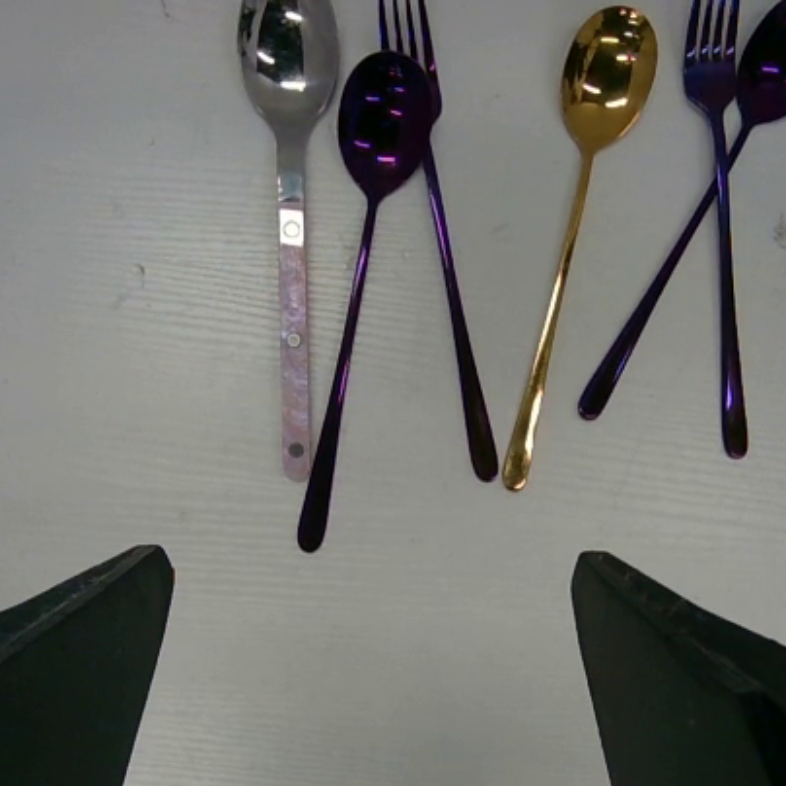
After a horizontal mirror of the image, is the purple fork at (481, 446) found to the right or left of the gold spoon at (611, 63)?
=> Right.
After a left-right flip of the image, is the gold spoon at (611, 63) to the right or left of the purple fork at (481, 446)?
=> Left.
